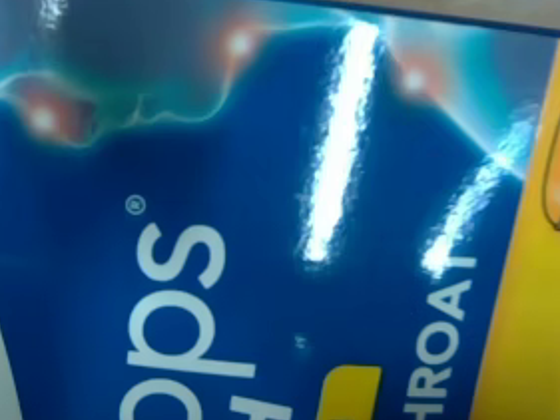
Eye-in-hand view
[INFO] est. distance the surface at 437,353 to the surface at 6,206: 4.2 cm
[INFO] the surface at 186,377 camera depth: 6.0 cm
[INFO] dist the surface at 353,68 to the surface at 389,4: 15.6 cm
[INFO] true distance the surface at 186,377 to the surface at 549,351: 3.5 cm
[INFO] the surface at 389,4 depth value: 20.2 cm
